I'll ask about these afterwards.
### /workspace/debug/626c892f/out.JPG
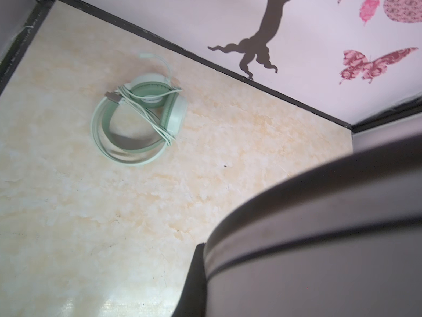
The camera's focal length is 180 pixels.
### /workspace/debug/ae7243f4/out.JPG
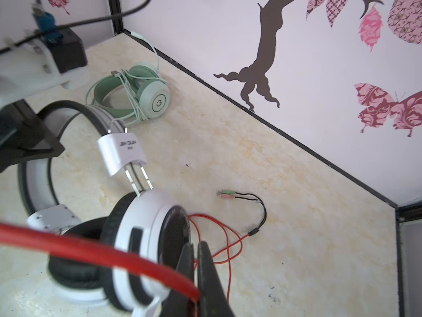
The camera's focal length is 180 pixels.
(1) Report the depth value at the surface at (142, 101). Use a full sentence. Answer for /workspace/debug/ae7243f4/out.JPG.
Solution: Seen from the camera, the surface at (142, 101) lies at a depth of 0.443 m.
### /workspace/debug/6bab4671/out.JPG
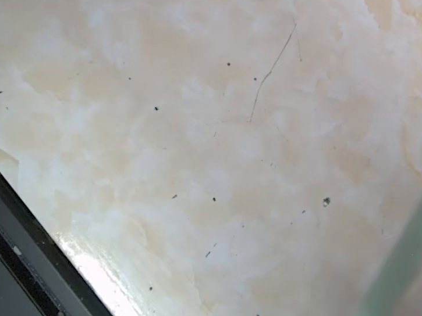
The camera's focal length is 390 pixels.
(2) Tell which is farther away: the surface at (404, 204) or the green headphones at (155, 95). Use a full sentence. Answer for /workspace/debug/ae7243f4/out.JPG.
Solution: Comparing how far the surface at (404, 204) and the green headphones at (155, 95) are from the camera, the farther is the surface at (404, 204).
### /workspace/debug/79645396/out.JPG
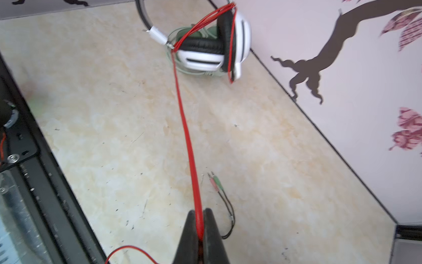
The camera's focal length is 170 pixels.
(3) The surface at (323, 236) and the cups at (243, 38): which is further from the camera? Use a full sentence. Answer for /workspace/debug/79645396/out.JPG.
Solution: Between the cups at (243, 38) and the surface at (323, 236), the one that lies farther from the camera is the surface at (323, 236).
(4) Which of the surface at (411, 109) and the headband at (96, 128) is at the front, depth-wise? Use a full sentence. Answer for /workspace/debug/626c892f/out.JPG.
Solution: Of the two, the surface at (411, 109) and the headband at (96, 128), the one nearest the camera is the headband at (96, 128).
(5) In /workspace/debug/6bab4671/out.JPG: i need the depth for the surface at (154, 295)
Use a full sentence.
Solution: The photo places the surface at (154, 295) at a depth of 0.205 m.
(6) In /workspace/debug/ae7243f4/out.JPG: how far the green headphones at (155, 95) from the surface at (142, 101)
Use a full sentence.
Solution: The Euclidean distance from the green headphones at (155, 95) to the surface at (142, 101) measures 0.037 m.
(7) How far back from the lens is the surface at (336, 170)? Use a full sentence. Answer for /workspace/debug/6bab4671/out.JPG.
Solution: The range from the camera to the surface at (336, 170) is 0.208 m.
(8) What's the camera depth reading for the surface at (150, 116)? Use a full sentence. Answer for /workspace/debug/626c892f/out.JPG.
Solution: In camera coordinates, the surface at (150, 116) has a depth of 0.405 m.
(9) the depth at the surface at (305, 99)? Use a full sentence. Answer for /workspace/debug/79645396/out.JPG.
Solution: The surface at (305, 99) lies at roughly 0.689 m from the camera.
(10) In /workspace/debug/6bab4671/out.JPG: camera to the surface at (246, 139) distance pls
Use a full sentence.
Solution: The camera sees the surface at (246, 139) at a depth of 0.218 m.
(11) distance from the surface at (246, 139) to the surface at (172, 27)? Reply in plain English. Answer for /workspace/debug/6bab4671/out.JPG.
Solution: Straight-line distance, the surface at (246, 139) to the surface at (172, 27): 0.078 m.
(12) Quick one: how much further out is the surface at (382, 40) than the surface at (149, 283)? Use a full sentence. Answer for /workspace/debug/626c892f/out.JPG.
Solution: With the surface at (149, 283) set to zero depth, the surface at (382, 40) sits at 0.072 m.
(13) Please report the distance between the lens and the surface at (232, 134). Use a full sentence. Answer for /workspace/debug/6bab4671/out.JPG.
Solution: In camera coordinates, the surface at (232, 134) has a depth of 0.219 m.
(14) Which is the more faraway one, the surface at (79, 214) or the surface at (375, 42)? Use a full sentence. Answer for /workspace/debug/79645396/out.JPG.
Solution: Ranking the surface at (79, 214) and the surface at (375, 42) by depth, the farther comes out as the surface at (375, 42).
